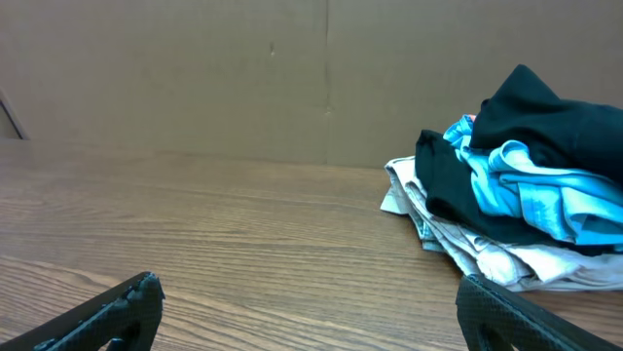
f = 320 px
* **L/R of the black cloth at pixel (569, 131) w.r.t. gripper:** right
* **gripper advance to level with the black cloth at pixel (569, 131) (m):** 0.214
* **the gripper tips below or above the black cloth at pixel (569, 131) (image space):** below
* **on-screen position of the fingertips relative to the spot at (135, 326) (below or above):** above
